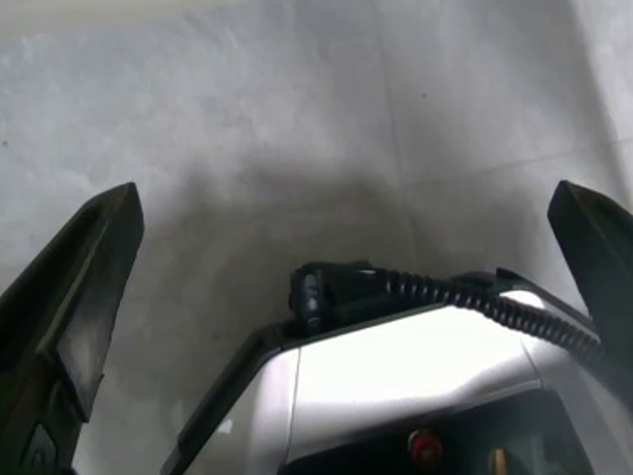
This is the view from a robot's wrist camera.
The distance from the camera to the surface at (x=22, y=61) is 60.5 centimeters.
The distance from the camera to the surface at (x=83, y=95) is 62.3 centimeters.
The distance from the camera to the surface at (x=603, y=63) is 73.0 centimeters.
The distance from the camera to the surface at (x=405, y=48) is 68.0 centimeters.
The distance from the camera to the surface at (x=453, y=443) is 49.8 centimeters.
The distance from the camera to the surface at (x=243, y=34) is 64.3 centimeters.
